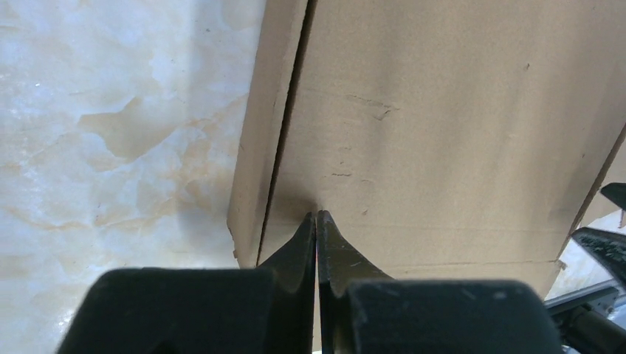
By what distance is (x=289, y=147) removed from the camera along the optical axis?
0.457 ft

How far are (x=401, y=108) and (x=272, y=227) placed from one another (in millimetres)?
84

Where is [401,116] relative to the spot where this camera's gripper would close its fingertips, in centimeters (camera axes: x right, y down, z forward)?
(4.0, -4.9, 0.6)

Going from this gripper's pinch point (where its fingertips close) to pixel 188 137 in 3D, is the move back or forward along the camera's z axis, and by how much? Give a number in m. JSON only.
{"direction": "forward", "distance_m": 0.027}

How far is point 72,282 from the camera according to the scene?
0.181 meters

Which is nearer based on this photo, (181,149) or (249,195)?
(249,195)

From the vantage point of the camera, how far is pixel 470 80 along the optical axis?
6.44 inches

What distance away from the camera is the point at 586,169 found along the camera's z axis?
9.16 inches

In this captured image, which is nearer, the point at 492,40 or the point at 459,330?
the point at 459,330

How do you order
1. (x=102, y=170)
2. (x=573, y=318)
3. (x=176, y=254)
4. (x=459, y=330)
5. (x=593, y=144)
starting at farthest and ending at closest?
(x=573, y=318), (x=593, y=144), (x=176, y=254), (x=102, y=170), (x=459, y=330)

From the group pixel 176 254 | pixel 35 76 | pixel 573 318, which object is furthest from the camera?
pixel 573 318

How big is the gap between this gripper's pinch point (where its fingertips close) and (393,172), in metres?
0.047

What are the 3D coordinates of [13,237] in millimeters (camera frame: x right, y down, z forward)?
(-156, 31, 161)

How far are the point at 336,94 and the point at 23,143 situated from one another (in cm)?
14.9

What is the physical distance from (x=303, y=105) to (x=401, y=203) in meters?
0.079

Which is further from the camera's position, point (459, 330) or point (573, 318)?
point (573, 318)

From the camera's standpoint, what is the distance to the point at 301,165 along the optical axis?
0.473 feet

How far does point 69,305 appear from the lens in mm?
185

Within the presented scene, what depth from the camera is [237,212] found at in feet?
0.581

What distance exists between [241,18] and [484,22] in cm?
12.2

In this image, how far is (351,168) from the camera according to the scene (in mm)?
155

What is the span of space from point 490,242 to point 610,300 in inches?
17.65

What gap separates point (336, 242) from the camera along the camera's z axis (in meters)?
0.103

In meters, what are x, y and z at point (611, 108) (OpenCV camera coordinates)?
(0.203, -0.047, 0.219)

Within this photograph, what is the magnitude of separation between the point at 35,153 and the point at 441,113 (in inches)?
7.94

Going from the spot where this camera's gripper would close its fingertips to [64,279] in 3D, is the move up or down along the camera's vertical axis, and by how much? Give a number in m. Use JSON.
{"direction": "down", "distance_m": 0.039}

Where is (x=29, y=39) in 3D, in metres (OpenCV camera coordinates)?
(-0.125, -0.059, 0.136)
